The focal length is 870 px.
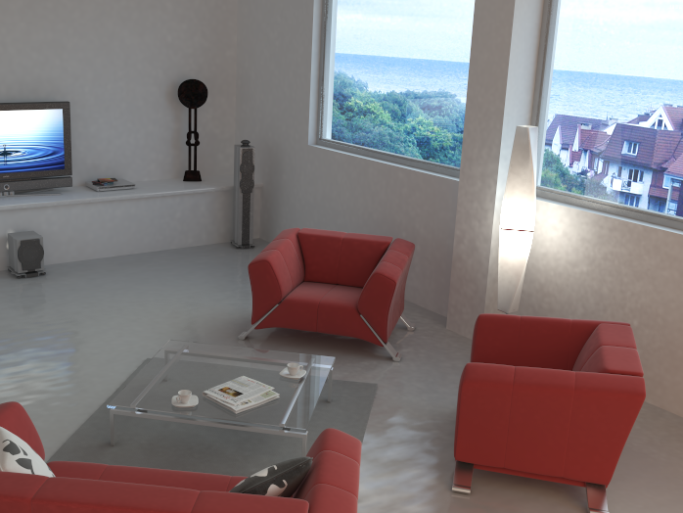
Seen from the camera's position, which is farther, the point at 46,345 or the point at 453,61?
the point at 453,61

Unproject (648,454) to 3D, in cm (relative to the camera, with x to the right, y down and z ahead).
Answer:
(184, 119, 535)

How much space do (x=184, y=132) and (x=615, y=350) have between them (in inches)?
241

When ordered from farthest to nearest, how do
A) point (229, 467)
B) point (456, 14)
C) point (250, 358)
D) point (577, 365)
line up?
point (456, 14), point (250, 358), point (577, 365), point (229, 467)

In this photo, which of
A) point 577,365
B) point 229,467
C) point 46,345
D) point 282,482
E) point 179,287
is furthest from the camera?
point 179,287

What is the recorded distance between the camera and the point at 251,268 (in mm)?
6624

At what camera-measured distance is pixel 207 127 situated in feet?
32.5

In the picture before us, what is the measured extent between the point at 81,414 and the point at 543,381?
282 cm

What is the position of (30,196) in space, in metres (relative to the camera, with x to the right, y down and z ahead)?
(-3.11, -0.60, 8.51)

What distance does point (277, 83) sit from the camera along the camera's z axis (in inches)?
366

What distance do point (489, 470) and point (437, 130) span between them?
358cm

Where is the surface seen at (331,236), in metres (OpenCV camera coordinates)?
(-0.09, -0.17, 7.19)

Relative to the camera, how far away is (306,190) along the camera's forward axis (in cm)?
908

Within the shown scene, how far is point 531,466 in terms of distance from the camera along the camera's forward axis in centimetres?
475

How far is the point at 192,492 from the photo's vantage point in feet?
10.6

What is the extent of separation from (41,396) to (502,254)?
336 cm

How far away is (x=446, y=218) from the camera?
7460 millimetres

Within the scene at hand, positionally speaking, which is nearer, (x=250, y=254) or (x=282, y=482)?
(x=282, y=482)

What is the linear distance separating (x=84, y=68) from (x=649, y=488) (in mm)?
6696

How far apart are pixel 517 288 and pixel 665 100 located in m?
1.62

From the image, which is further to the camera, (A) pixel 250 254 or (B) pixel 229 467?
(A) pixel 250 254

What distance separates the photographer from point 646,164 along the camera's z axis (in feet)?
19.8

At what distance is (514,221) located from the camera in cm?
628
